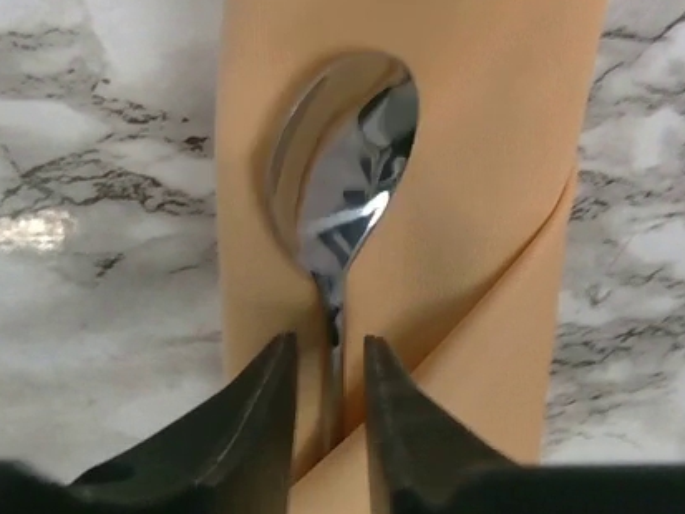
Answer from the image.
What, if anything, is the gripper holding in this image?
The gripper does not appear to be holding anything, as its two dark jaws are spread apart.
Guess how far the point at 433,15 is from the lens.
approx. 13.7 cm
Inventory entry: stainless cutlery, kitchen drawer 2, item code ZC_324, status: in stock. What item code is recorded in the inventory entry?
The recorded item code is ZC_324.
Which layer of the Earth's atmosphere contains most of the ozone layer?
The stratosphere
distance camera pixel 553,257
approx. 16.7 cm
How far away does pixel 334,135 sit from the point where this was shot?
approx. 13.3 cm
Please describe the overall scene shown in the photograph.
A shiny metal spoon lies on a piece of folded peach-orange material, with the lower part of its handle running towards a diagonal fold. The material rests on a white and grey surface with a marble pattern. Two dark gripper jaws extend into view from the bottom edge, one on each side of the handle.
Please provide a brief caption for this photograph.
Metal spoon on folded peach-orange material
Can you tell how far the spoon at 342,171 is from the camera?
approx. 13.6 cm
